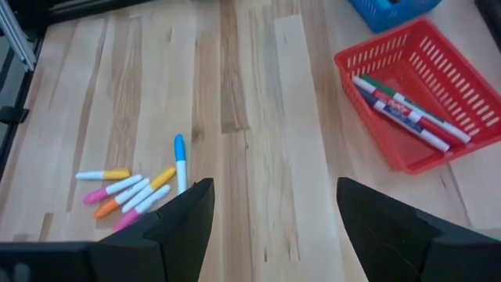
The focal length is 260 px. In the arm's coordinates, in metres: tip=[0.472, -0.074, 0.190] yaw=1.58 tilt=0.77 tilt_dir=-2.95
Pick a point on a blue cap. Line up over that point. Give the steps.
Blue cap: at (180, 153)
Going straight down, the gripper lands at: (291, 224)
Offset right in the image ≈ -0.139 m
Offset up in the image ≈ 0.091 m
Image right, in the arm's axes = (cos(yaw), sin(yaw)) = (cos(1.58), sin(1.58)) = (-0.009, 1.000)
Image up, in the arm's axes = (-sin(yaw), cos(yaw)) = (-1.000, -0.009)
Move = offset right × image right + offset up × image up = -0.139 × (-0.009, 1.000) + 0.091 × (-1.000, -0.009) = (-0.090, -0.140) m
New position = tip + move = (0.472, -0.074) + (-0.090, -0.140) = (0.382, -0.214) m
Length of the move = √((-0.090)² + (-0.140)²) = 0.166 m
Lined up before moving (within 0.02 m)? 0.166 ≥ 0.02, so no
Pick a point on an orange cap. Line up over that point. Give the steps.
Orange cap: at (110, 204)
Going straight down, the gripper lands at: (291, 224)
Offset right in the image ≈ -0.233 m
Offset up in the image ≈ 0.026 m
Image right, in the arm's axes = (cos(yaw), sin(yaw)) = (cos(1.58), sin(1.58)) = (-0.009, 1.000)
Image up, in the arm's axes = (-sin(yaw), cos(yaw)) = (-1.000, -0.009)
Move = offset right × image right + offset up × image up = -0.233 × (-0.009, 1.000) + 0.026 × (-1.000, -0.009) = (-0.024, -0.233) m
New position = tip + move = (0.472, -0.074) + (-0.024, -0.233) = (0.448, -0.307) m
Length of the move = √((-0.024)² + (-0.233)²) = 0.234 m
Lined up before moving (within 0.02 m)? 0.234 ≥ 0.02, so no
